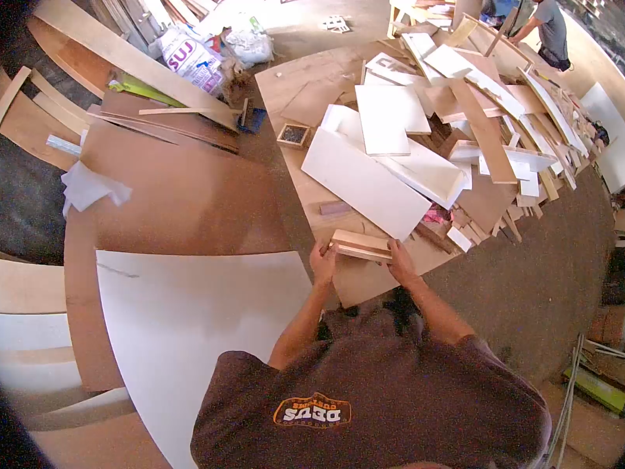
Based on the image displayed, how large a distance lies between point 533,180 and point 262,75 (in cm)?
131.7

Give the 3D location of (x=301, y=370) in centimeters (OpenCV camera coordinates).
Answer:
(-2.4, 24.3, 38.0)

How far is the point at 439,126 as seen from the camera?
76.2 cm

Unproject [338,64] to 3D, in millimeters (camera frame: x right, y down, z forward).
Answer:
(112, -850, 983)

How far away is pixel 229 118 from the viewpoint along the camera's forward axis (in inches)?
72.16

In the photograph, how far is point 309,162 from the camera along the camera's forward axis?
0.819 meters

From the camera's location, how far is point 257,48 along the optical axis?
6.048ft

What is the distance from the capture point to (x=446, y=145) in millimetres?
773

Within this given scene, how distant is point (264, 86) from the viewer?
1.000m

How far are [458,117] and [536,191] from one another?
421 mm

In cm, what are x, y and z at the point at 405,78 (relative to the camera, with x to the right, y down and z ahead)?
(37.8, -66.0, 80.0)

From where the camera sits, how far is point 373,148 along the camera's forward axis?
711mm

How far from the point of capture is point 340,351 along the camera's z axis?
0.404 m

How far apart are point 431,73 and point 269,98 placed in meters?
0.732

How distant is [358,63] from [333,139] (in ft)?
2.026

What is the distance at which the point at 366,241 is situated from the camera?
0.704 meters
